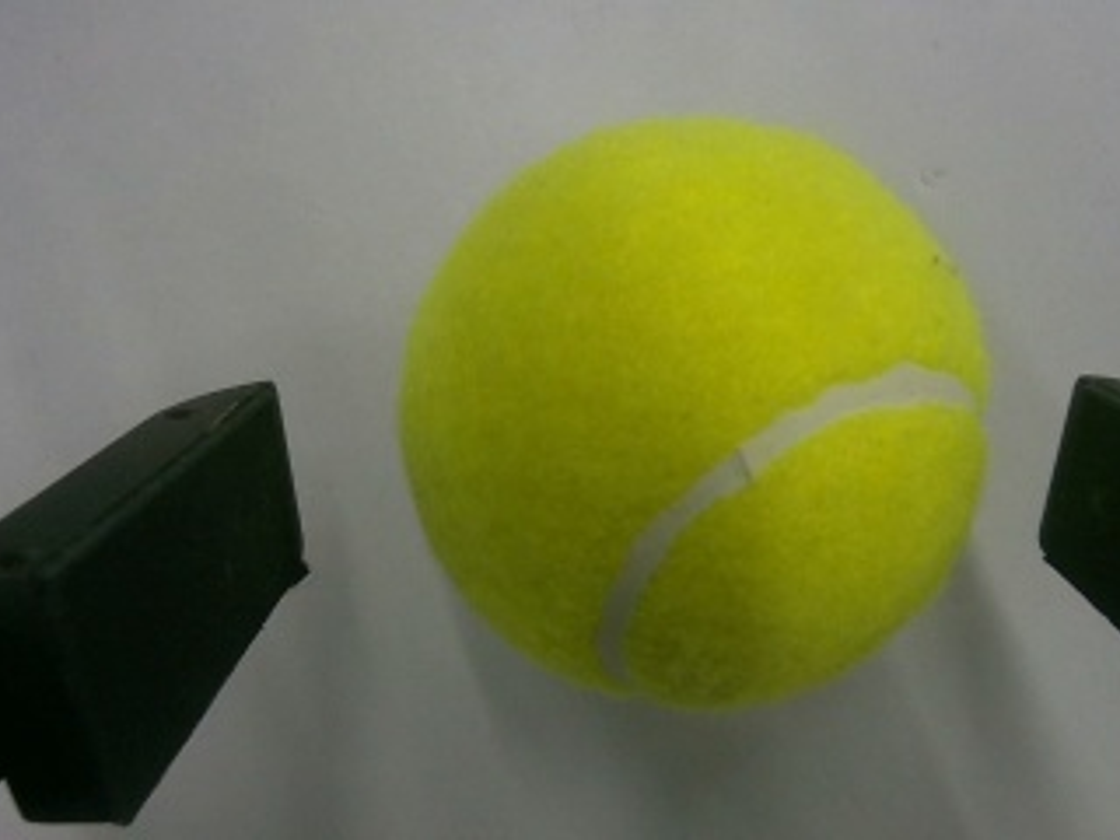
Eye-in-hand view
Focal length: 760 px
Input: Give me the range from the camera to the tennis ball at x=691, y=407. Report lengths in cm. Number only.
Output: 6.1
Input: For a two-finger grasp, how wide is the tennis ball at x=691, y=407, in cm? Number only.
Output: 5.7
